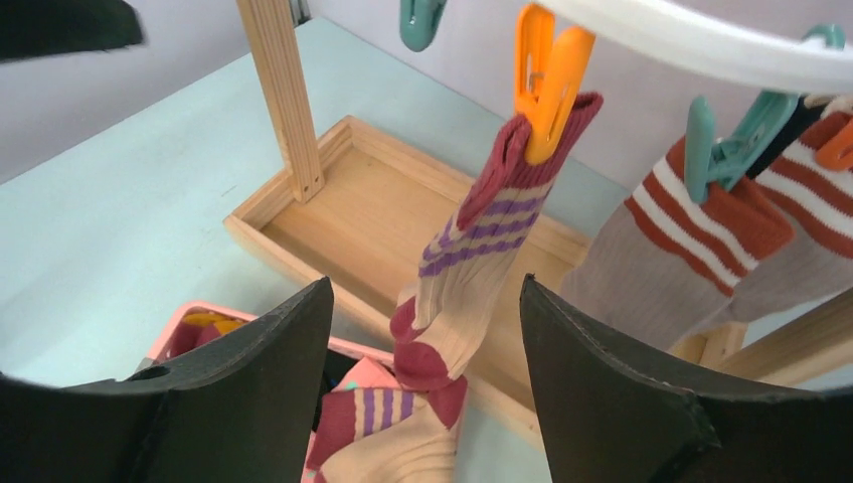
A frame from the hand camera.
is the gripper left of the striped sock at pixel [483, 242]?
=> Yes
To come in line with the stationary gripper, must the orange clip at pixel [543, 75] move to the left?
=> Yes
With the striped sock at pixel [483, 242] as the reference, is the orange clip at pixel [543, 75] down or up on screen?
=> up
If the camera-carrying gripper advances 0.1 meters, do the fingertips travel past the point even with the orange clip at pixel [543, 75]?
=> Yes
